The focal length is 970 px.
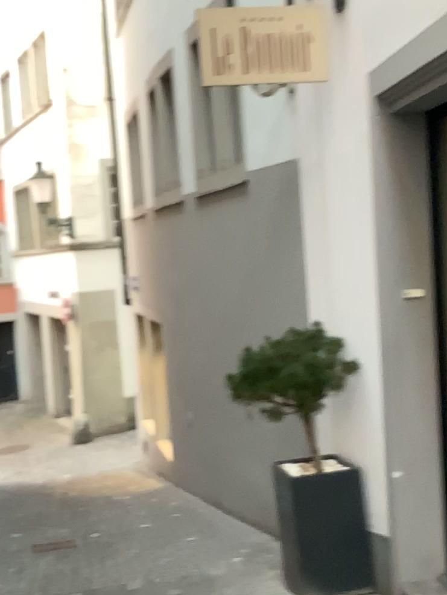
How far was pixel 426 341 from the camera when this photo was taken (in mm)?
4822

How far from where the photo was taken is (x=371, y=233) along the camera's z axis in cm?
480

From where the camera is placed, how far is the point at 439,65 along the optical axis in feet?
13.8

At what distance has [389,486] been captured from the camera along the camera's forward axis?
4849 mm
